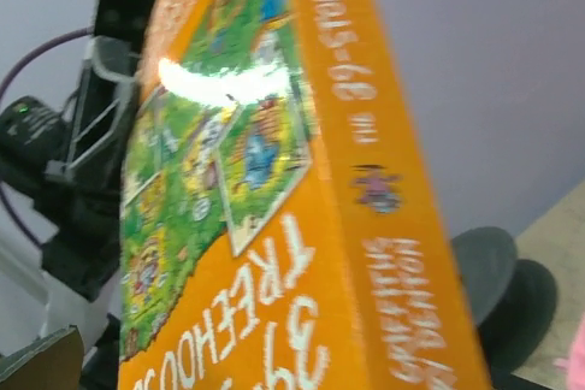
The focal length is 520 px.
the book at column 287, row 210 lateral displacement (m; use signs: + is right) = 0.013
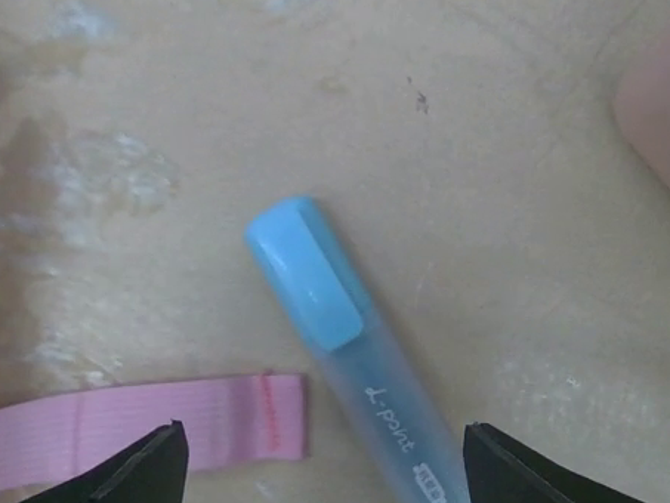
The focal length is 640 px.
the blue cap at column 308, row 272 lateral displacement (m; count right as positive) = -0.005
